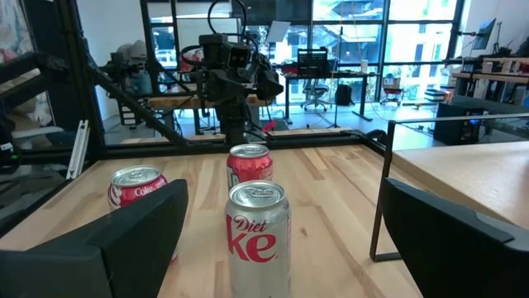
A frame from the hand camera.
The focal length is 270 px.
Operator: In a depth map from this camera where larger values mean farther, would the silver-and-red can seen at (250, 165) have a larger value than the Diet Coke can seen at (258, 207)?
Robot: yes
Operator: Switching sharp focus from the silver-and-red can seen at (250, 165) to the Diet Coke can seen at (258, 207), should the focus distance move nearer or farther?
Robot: nearer
